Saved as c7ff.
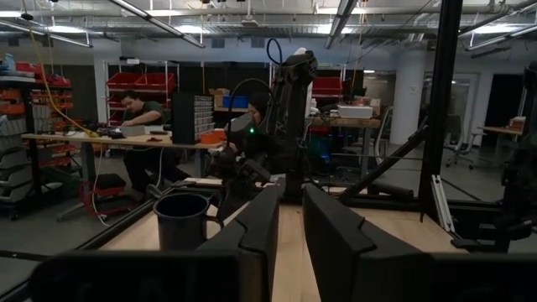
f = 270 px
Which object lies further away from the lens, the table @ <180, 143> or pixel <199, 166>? pixel <199, 166>
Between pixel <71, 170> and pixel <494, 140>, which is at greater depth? pixel <494, 140>
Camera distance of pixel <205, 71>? ~5.16 meters
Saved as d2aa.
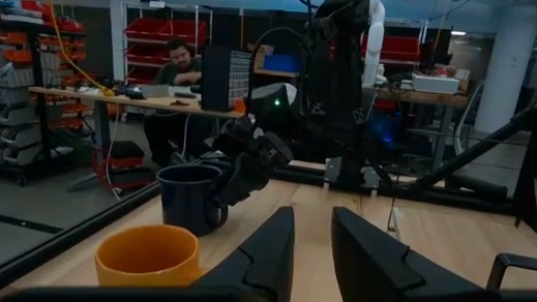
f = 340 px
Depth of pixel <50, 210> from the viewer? ~2.52 meters
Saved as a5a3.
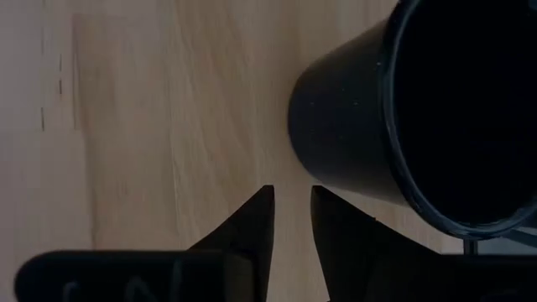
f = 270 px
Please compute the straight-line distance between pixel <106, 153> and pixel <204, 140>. ~0.07 meters
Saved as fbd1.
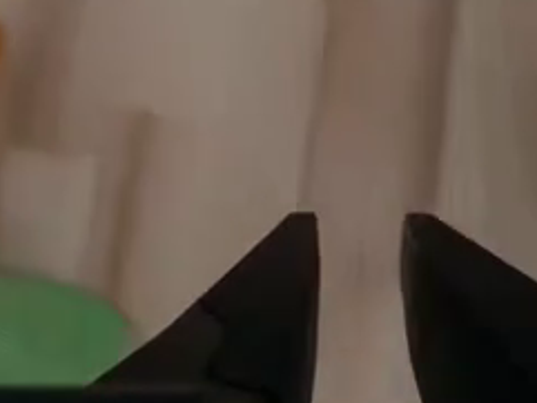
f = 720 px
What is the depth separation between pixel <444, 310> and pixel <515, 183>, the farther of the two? ~0.21 meters
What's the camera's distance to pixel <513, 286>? ~0.08 meters
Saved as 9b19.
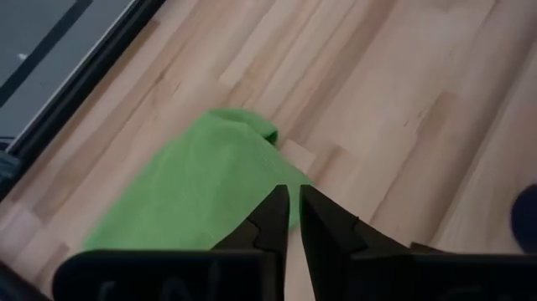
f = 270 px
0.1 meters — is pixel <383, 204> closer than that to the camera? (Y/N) N
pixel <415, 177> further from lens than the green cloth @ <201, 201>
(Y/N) Y
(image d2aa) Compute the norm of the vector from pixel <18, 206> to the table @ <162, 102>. ~1.32 meters
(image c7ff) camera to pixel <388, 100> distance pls ~5.10 meters
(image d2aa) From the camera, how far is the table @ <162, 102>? ~2.52 meters
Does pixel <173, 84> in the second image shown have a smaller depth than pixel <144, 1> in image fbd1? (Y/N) N
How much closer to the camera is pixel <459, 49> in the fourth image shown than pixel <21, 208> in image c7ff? 2.41 meters
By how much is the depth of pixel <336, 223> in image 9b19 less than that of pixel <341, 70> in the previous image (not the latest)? 0.26 meters
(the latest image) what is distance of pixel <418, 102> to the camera ~0.35 meters
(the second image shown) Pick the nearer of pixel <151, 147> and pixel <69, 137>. pixel <151, 147>
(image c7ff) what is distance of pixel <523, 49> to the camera ~4.90 meters
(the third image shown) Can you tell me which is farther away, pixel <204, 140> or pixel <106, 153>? pixel <106, 153>
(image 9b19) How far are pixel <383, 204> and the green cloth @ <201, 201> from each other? ~0.21 meters
